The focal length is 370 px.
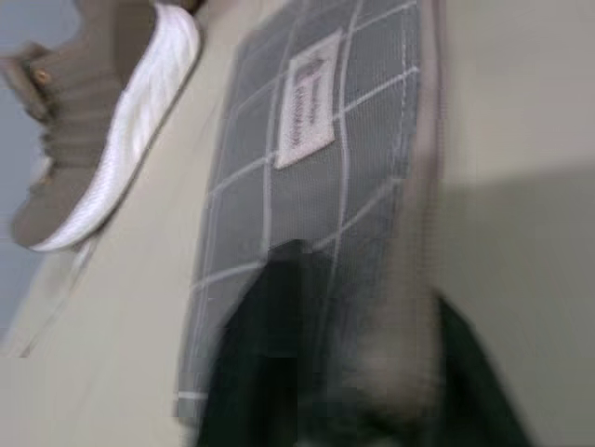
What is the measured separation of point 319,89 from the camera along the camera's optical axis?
0.134 m

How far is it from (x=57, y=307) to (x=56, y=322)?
2.1 cm

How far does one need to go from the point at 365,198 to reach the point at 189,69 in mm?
291

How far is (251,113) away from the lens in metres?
0.161

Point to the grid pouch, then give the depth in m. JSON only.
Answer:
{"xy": [316, 186], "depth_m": 0.114}

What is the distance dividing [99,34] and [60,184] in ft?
0.432

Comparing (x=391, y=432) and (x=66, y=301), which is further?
(x=66, y=301)

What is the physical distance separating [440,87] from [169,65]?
0.280 m

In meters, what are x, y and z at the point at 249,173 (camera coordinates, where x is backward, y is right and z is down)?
(-0.143, -0.019, -0.020)

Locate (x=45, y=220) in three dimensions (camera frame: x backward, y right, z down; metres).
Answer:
(-0.334, -0.233, -0.004)

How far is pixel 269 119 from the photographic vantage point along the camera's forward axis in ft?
0.485

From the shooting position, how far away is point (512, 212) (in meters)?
0.086

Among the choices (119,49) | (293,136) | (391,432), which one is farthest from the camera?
(119,49)

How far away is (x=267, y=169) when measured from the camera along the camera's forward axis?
136 millimetres

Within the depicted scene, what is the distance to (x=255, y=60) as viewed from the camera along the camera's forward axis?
0.618 feet

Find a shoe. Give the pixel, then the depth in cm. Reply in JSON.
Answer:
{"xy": [102, 122], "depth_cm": 31.3}

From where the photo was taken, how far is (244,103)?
0.170m

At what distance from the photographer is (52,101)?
0.300 m

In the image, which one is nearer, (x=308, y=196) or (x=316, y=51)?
(x=308, y=196)
